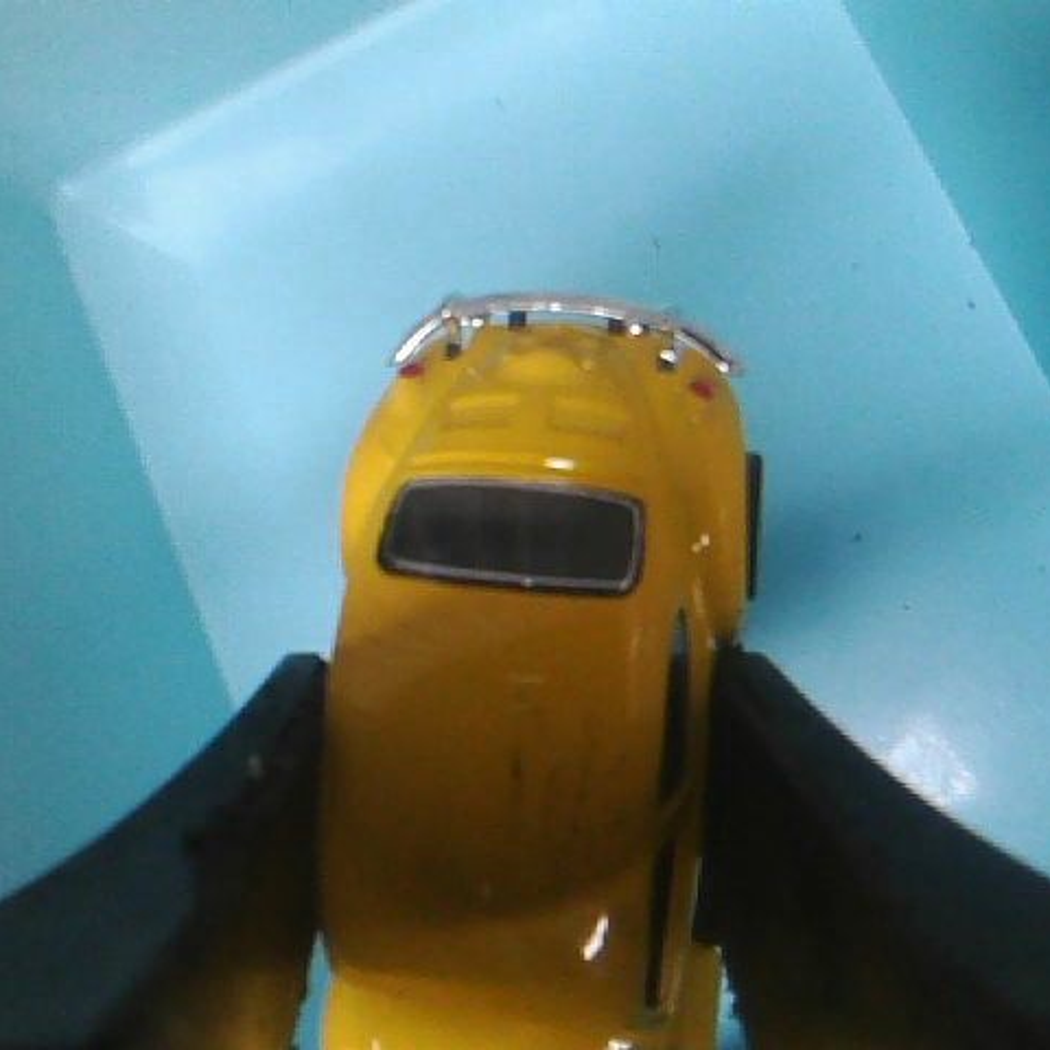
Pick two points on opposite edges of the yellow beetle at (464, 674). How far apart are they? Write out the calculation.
Physical size ≈ 3.6 cm
Opposite edges: (332, 664), (709, 693)
Size in the image = √((709 − 332)² + (693 − 664)²) = 378 px
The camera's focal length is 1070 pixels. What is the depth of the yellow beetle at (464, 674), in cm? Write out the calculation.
Depth = focal length × physical size / size in the image = 1070 × 3.6 / 378 = 10.2 cm
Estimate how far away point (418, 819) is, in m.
0.09
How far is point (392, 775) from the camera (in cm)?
9.5
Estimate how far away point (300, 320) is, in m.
0.29
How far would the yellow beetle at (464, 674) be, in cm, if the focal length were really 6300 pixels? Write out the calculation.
Depth = focal length × physical size / size in the image = 6300 × 3.6 / 378 = 60.0 cm
